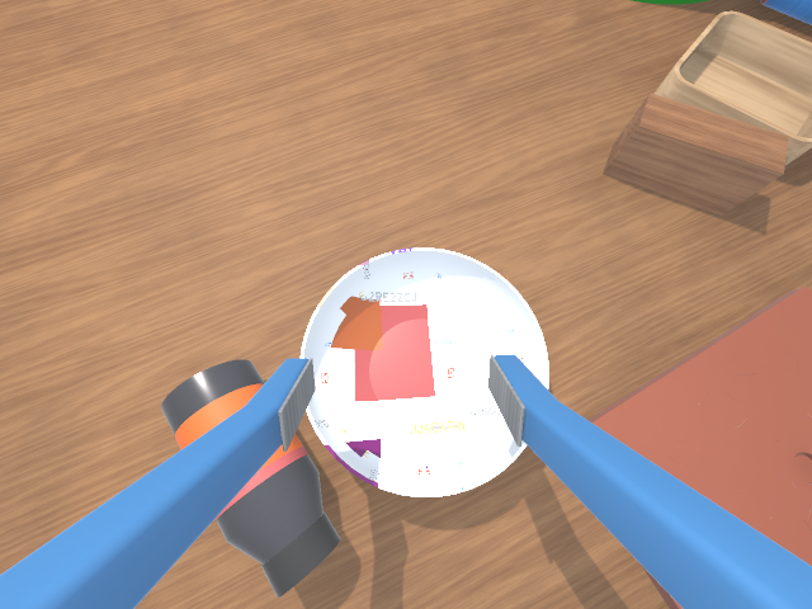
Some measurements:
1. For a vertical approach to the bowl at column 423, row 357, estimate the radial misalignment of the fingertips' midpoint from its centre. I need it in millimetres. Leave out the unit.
16
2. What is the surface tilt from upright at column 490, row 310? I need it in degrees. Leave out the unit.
44
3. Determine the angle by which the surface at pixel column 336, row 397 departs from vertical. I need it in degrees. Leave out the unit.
47
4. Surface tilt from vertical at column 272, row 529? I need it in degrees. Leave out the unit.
65
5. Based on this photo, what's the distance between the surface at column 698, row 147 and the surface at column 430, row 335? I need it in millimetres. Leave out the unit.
189
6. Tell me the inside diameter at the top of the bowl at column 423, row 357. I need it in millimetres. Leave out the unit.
113
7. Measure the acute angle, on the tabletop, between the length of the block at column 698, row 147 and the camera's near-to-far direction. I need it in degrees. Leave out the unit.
63
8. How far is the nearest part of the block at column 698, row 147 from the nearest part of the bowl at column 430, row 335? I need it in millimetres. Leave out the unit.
130
